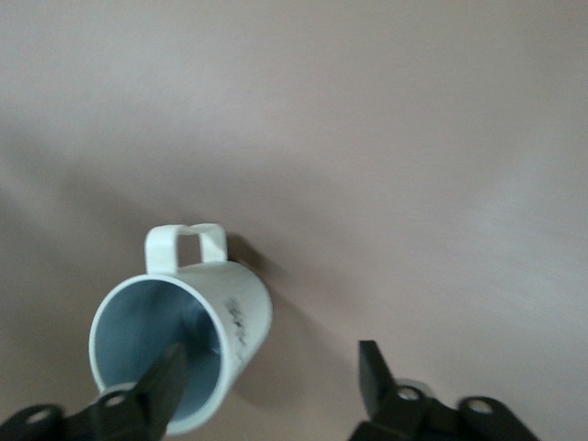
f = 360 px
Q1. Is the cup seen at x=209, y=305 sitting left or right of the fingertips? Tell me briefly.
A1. Aligning the TCP with the cup seen at x=209, y=305 requires a shift to the left.

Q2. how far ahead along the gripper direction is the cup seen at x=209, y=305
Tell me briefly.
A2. The axial distance from the jaws to the cup seen at x=209, y=305 is 1.0cm.

